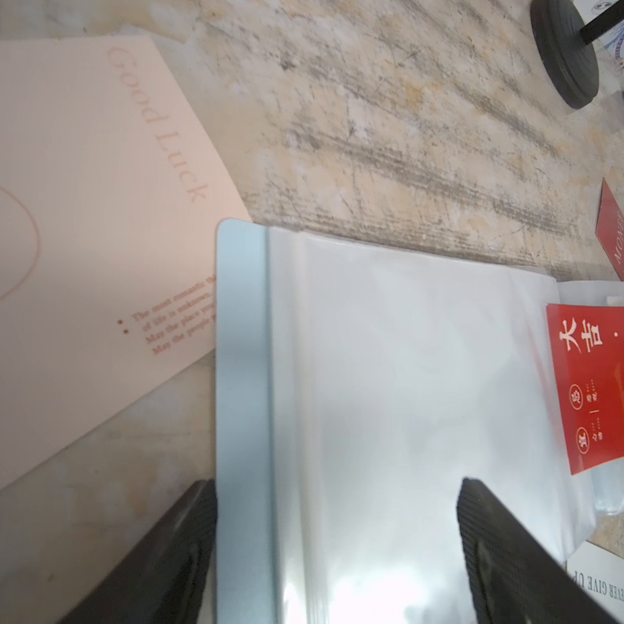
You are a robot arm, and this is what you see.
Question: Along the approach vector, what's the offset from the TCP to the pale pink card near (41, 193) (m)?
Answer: 0.029 meters

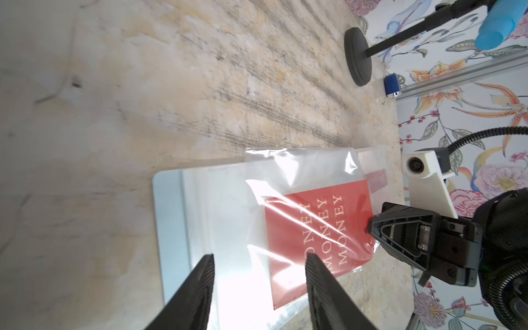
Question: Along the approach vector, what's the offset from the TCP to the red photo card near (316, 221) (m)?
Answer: 0.075 meters

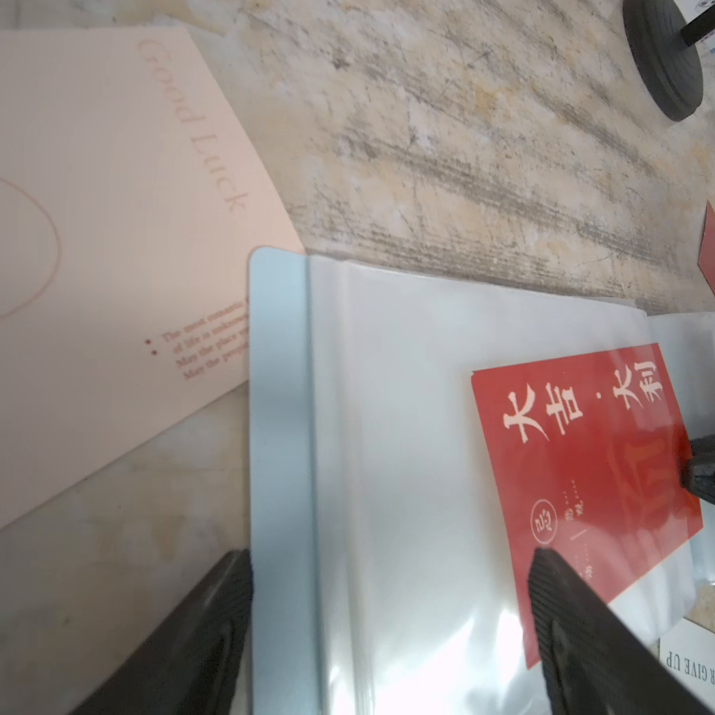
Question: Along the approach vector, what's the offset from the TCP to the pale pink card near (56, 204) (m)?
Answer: 0.033 meters

